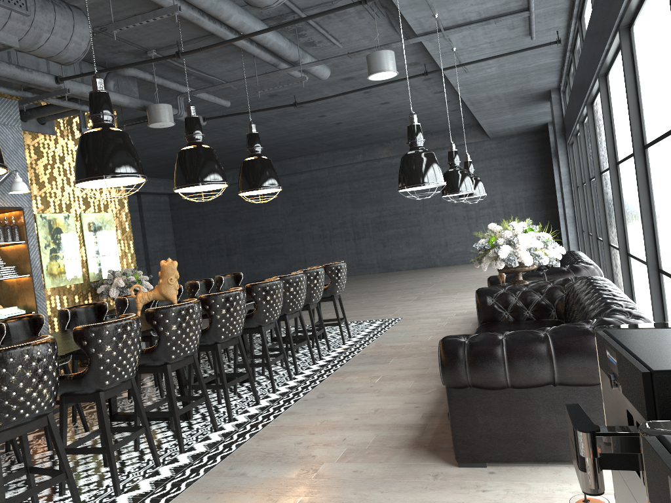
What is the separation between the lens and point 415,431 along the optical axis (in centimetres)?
412

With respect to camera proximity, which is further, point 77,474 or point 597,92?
point 597,92

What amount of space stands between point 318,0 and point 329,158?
1277 cm

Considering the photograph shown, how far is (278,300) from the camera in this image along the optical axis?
578 cm

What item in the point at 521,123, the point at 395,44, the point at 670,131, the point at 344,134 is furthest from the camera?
the point at 344,134

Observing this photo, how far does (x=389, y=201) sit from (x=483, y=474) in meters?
16.4

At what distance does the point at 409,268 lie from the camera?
63.5 ft

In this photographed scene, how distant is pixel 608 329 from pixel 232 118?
1252cm

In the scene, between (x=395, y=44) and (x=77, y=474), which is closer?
(x=77, y=474)

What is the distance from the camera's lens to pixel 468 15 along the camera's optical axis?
6.82m

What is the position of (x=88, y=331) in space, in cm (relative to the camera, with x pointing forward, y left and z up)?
(362, 154, -53)

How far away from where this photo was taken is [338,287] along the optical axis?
770 centimetres

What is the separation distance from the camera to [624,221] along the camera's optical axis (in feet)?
18.2

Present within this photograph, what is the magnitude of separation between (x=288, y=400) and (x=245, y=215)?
16.4 metres

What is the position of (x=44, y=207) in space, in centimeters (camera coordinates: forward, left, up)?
(841, 422, 55)

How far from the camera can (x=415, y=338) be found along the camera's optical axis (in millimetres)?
7486

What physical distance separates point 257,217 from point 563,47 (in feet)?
46.1

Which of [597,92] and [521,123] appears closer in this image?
[597,92]

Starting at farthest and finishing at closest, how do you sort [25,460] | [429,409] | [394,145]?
1. [394,145]
2. [429,409]
3. [25,460]

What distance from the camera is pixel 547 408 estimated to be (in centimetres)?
326

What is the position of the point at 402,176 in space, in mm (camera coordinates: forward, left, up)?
(4559, -527, 543)

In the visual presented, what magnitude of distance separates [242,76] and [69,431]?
6.56 metres

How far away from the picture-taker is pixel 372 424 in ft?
14.4
